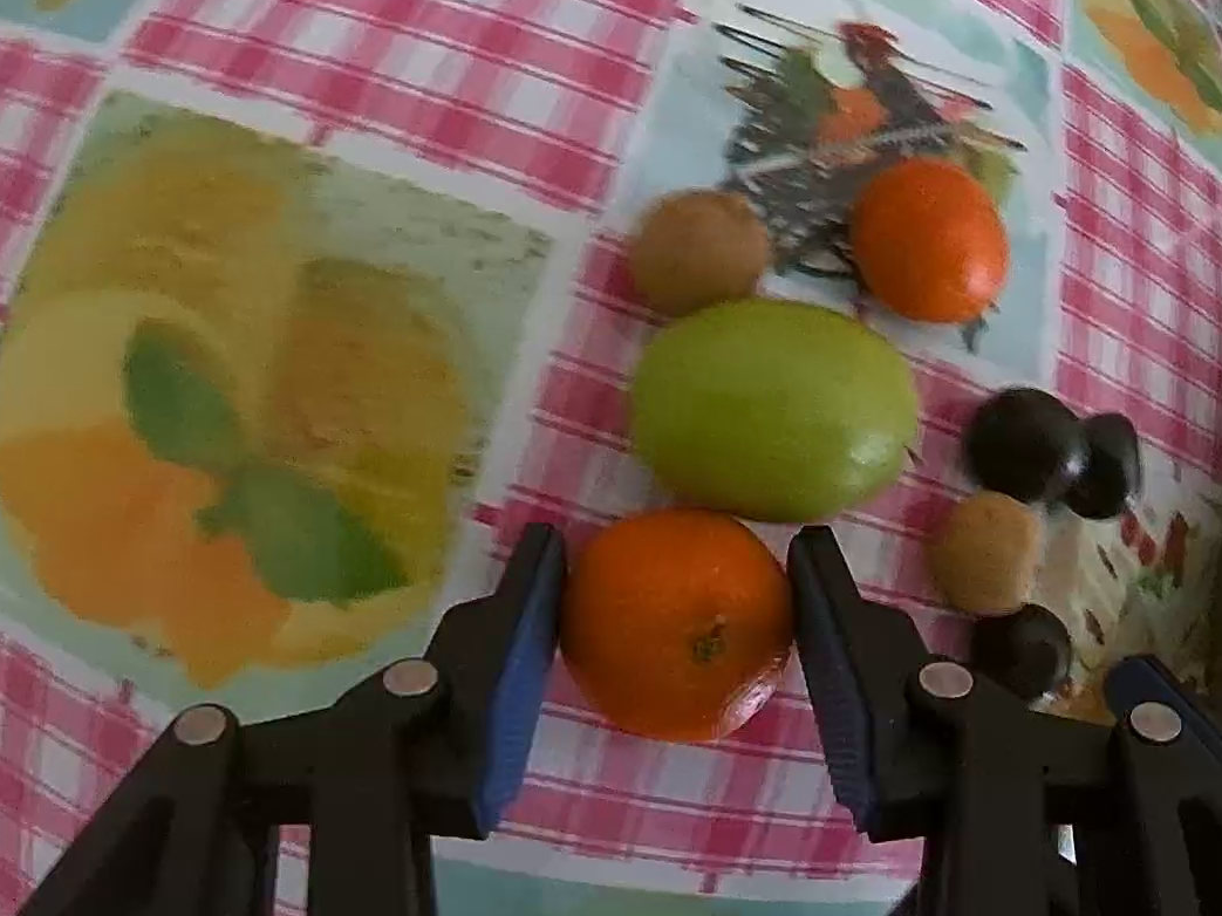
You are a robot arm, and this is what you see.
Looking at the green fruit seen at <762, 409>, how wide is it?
2.0 in
